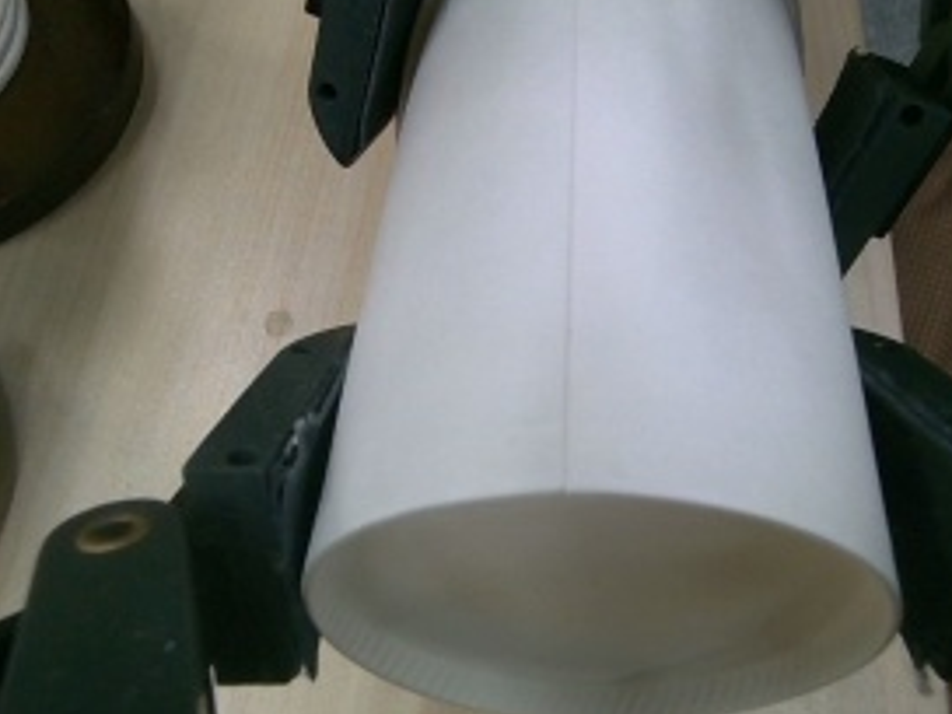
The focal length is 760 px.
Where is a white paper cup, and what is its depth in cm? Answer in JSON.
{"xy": [614, 477], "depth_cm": 5.1}
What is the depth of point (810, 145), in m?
0.08
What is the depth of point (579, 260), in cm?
6.0
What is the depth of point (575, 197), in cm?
6.4
